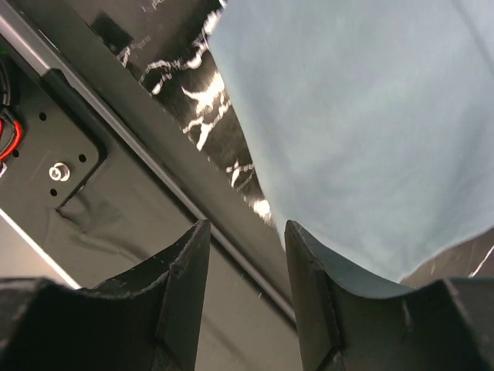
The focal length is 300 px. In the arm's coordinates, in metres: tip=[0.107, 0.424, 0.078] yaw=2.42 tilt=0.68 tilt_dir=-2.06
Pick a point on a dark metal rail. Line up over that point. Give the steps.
Dark metal rail: pixel (139, 147)
Going straight down, the gripper lands at: (264, 197)
Error right in the image: about -0.092 m
Error up in the image: about 0.035 m
Image right, in the arm's axes = (cos(yaw), sin(yaw)) = (cos(2.42), sin(2.42)) = (-0.751, 0.661)
Image up, in the arm's axes = (-sin(yaw), cos(yaw)) = (-0.661, -0.751)
Move = error right * image right + error up * image up = -0.092 * (-0.751, 0.661) + 0.035 * (-0.661, -0.751) = (0.046, -0.087) m
Target = tip + move = (0.107, 0.424) + (0.046, -0.087) = (0.153, 0.337) m
Distance to move = sqrt(0.046^2 + (-0.087)^2) = 0.098 m
Lined up already (within 0.02 m)? 0.098 >= 0.02, so no
